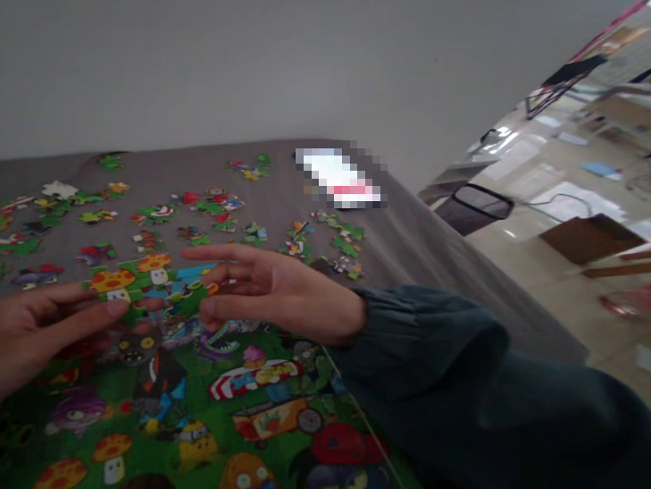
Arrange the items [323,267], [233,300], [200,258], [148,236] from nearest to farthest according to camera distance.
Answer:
[233,300]
[200,258]
[148,236]
[323,267]

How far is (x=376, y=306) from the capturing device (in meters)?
0.21

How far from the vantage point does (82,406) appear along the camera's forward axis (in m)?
0.17

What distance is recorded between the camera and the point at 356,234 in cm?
38.7

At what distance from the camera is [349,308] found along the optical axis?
202 mm

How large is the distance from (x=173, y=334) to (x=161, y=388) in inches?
1.95

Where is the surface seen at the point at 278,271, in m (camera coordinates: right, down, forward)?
(-0.032, 0.026, 0.204)

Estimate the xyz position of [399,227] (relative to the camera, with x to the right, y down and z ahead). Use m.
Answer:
(0.093, -0.032, 0.421)

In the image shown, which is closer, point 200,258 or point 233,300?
point 233,300

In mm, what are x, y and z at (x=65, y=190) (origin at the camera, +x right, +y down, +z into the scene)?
(-298, -82, 263)

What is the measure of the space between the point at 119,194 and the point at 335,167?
0.31 metres

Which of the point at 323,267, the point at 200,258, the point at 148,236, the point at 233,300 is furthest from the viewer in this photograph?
the point at 323,267

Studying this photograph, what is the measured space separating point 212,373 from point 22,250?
0.781 ft

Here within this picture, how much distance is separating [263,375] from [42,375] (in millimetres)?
168

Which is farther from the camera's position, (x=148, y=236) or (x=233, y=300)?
(x=148, y=236)

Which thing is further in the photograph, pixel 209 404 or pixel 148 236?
pixel 148 236

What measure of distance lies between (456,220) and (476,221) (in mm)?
70

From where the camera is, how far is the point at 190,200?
330mm

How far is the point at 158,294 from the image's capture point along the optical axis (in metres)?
0.19

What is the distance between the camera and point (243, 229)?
33.1cm

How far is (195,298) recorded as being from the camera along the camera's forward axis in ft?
0.61

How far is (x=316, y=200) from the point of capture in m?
0.41

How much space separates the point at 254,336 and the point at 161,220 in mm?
194
